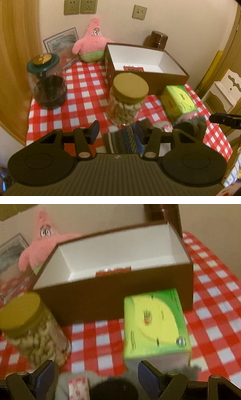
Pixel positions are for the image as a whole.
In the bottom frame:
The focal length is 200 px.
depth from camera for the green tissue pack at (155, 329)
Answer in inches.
11 inches

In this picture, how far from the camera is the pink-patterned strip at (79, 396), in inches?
10 inches

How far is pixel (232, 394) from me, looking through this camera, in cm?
8 centimeters

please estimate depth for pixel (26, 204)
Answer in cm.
60 centimeters

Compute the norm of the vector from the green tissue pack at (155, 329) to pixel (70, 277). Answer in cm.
42 centimeters

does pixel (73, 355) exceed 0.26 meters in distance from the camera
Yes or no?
yes

